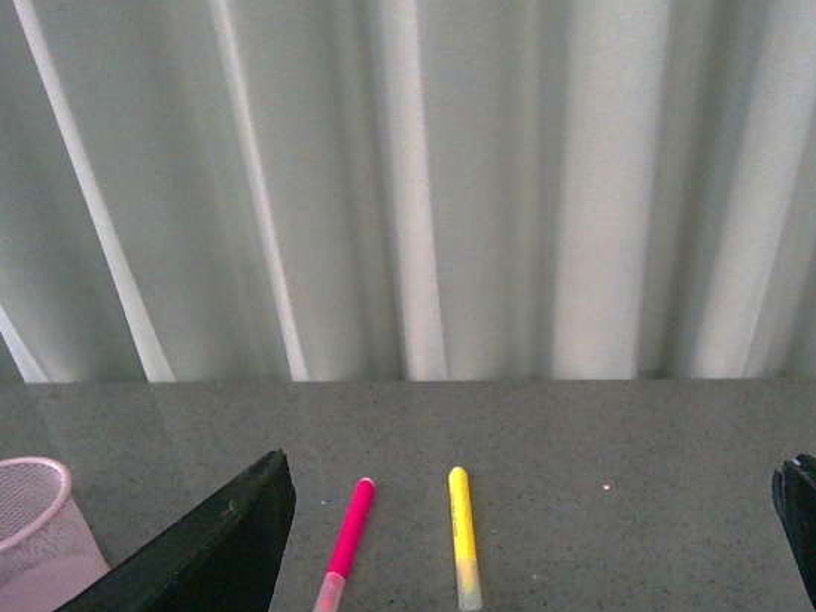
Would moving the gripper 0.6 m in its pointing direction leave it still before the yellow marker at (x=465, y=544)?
No.
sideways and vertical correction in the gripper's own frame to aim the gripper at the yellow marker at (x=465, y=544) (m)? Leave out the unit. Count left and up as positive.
(0.018, -0.284)
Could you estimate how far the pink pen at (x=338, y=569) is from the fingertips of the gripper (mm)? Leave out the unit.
369
